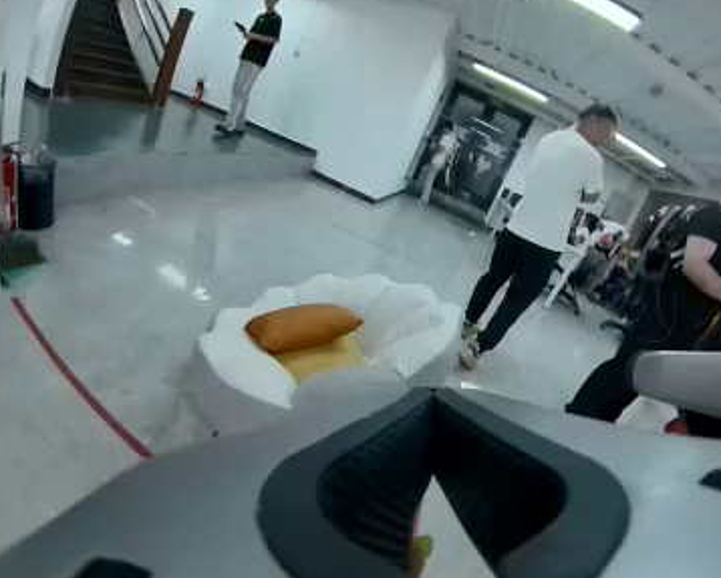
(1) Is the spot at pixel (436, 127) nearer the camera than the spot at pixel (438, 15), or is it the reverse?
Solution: The spot at pixel (438, 15).
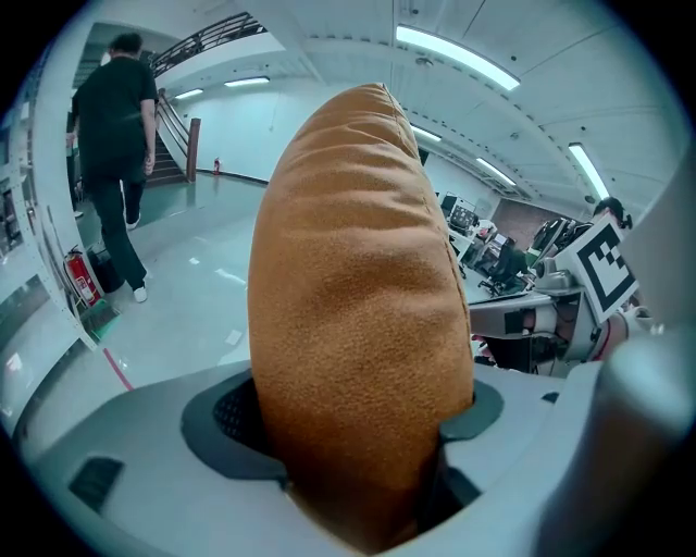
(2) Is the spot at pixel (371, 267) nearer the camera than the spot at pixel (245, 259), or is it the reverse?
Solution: The spot at pixel (371, 267).
